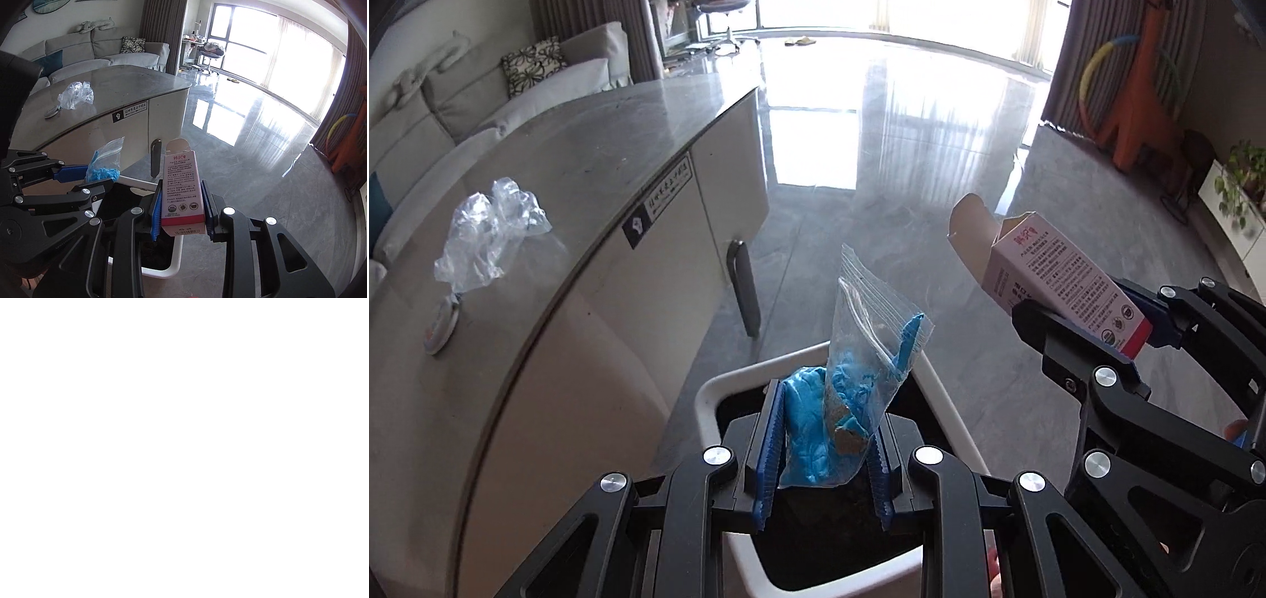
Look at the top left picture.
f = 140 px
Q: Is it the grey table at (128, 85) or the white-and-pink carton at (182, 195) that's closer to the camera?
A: Going with the white-and-pink carton.
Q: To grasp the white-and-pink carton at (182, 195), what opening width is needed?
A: Approximately 3 cm.
